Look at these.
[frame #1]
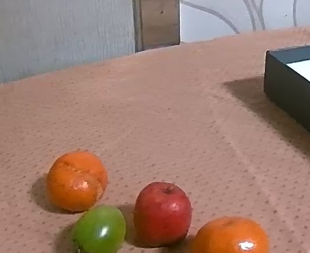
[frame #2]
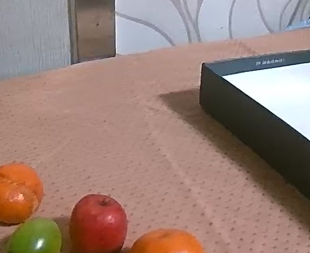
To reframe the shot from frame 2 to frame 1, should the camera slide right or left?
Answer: left
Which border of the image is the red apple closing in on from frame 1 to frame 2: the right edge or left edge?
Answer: left edge
